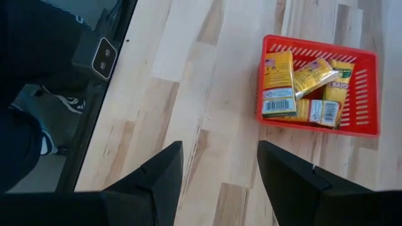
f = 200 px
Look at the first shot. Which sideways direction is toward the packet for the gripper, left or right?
Right.

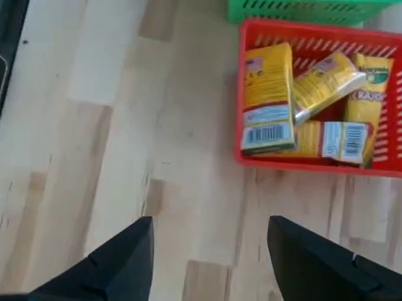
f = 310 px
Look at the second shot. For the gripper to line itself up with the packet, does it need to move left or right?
Right.

